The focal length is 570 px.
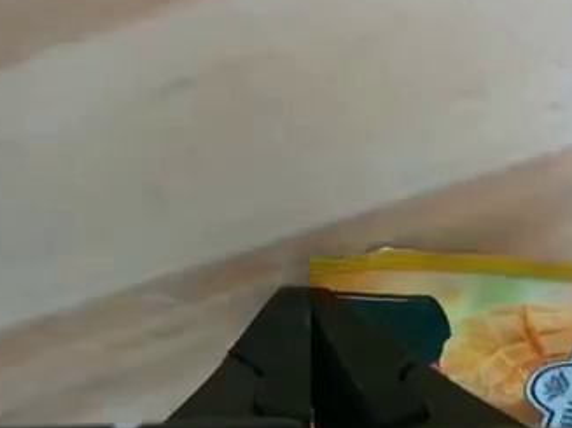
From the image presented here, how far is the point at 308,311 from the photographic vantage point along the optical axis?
92 mm

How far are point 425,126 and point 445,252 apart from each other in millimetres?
27

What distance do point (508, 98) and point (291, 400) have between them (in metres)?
0.06

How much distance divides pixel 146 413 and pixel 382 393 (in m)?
0.07

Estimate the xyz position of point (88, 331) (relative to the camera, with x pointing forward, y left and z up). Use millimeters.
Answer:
(103, 37, -22)

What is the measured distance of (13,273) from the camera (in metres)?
0.09

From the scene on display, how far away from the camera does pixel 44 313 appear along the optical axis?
3.90 inches

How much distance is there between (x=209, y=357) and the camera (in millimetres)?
112

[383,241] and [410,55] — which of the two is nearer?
[410,55]

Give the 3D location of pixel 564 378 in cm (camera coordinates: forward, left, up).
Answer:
(11.6, -5.6, -3.3)

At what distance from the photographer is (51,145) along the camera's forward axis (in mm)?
80

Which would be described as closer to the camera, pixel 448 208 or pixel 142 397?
pixel 448 208

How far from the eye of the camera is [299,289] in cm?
10.3

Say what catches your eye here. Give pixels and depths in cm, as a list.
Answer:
- yellow-red tea sachet (553, 350): 11.2 cm

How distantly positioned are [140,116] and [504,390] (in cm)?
9.0

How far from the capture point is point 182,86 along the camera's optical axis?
0.08 m

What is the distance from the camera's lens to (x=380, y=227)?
0.10 meters

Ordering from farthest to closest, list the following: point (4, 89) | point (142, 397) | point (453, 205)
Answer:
1. point (142, 397)
2. point (453, 205)
3. point (4, 89)
